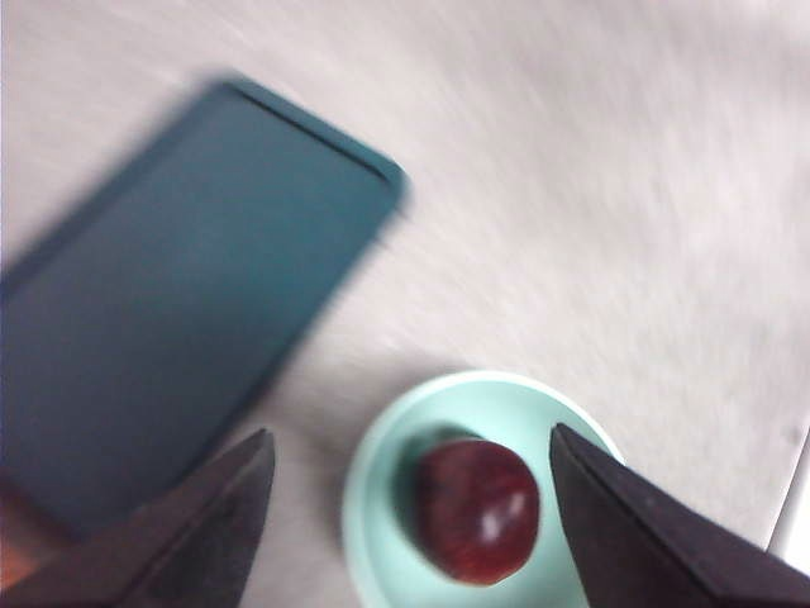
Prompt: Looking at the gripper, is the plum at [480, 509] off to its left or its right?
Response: Right.

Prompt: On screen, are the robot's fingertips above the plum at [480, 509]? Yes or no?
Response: Yes.

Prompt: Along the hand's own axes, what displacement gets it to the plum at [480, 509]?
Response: 2.5 centimetres right, then 8.6 centimetres down, then 8.1 centimetres forward.

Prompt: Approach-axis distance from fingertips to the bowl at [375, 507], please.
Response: 11.5 centimetres.

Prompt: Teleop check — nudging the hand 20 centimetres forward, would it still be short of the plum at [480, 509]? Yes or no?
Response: No.

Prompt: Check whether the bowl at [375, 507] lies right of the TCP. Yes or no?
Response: No.

